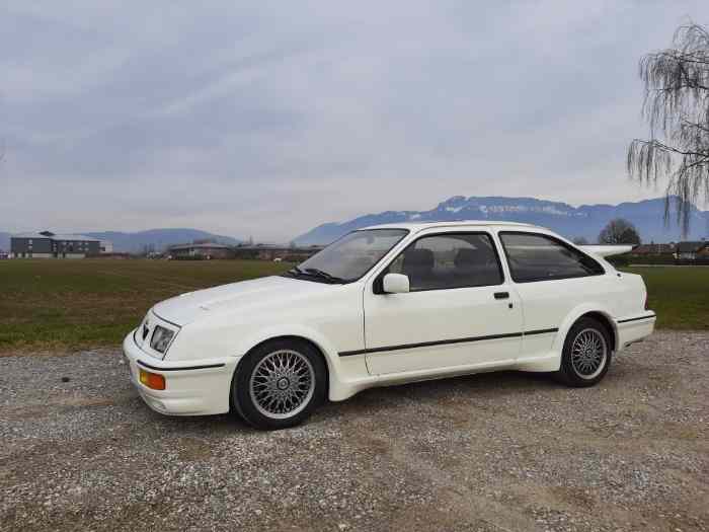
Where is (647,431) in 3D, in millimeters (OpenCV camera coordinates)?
(2180, 1228, 3900)

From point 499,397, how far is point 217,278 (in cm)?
2754

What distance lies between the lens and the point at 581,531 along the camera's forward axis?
2562mm

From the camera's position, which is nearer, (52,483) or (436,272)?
(52,483)

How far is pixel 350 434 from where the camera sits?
151 inches

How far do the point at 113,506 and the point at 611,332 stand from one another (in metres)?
4.65

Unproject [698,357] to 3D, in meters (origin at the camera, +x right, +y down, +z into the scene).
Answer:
(4.33, 1.15, 6.60)

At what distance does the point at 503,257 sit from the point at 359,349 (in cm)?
172

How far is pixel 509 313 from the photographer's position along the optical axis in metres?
4.70

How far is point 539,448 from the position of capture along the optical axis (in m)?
3.58

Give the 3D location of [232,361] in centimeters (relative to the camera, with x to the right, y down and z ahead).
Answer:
(-86, 67, 371)

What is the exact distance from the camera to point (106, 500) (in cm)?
287

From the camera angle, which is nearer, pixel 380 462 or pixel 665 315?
pixel 380 462

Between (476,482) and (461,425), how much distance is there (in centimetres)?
96

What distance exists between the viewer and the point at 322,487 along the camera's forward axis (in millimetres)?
3016

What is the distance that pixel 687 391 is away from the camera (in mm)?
4980

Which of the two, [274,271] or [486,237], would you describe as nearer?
[486,237]

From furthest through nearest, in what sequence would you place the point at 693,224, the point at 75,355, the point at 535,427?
the point at 693,224 → the point at 75,355 → the point at 535,427

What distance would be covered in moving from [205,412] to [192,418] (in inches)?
21.9

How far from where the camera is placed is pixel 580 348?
5.07 meters

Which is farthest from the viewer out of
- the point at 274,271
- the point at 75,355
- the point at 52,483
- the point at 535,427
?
the point at 274,271

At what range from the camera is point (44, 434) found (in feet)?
12.7

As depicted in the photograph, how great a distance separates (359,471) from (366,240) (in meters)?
2.28
